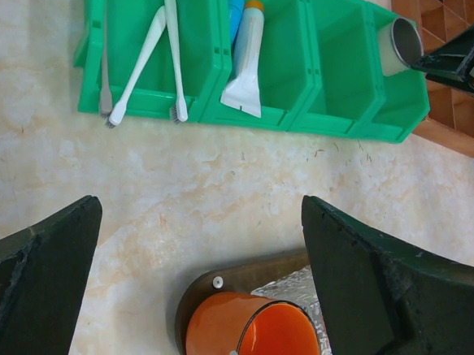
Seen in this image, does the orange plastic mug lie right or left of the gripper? Right.
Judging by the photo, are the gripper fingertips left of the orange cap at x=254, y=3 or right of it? Left.
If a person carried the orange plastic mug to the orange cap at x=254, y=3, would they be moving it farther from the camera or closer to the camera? Farther.
